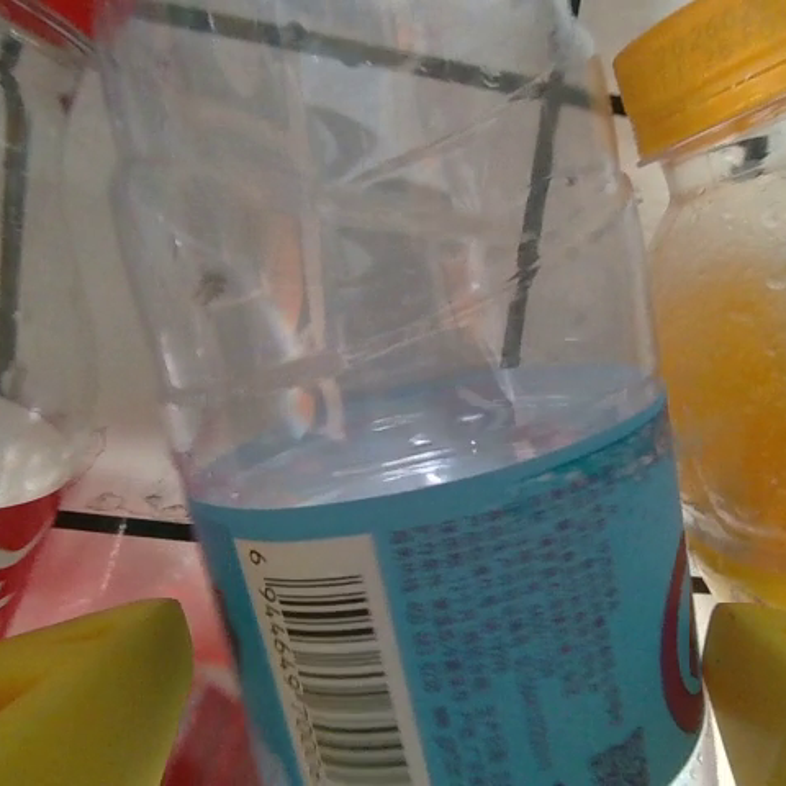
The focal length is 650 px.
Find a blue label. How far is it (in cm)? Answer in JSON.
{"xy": [485, 629], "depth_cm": 6.6}
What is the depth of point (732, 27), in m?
0.090
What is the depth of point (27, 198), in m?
0.122
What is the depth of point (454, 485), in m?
0.065
